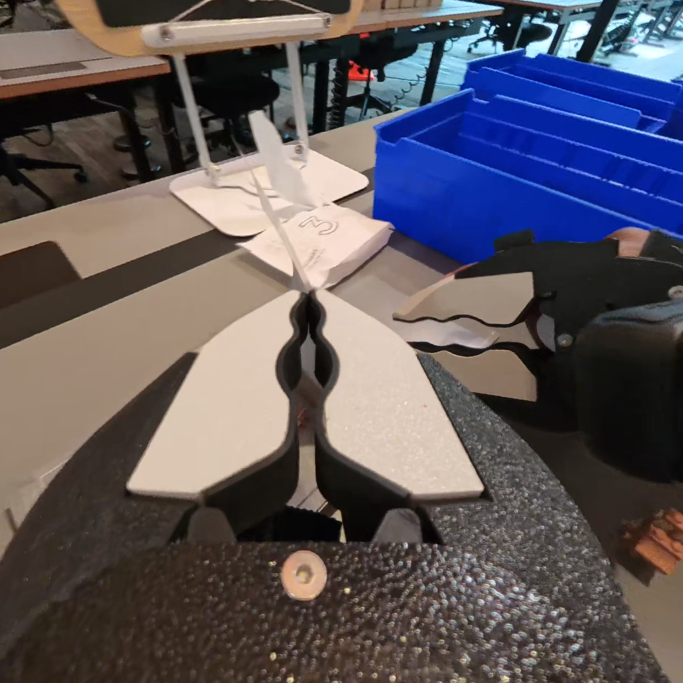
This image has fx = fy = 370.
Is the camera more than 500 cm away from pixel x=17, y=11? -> No.
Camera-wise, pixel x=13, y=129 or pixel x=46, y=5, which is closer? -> Pixel x=13, y=129.
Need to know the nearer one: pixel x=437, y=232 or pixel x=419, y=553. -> Pixel x=419, y=553.
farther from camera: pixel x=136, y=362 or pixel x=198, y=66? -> Pixel x=198, y=66.
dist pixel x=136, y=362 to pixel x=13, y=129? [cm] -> Approximately 150 cm.
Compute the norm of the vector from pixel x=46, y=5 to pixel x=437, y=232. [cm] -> Approximately 443 cm.
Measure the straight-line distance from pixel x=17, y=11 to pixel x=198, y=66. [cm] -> Approximately 239 cm.
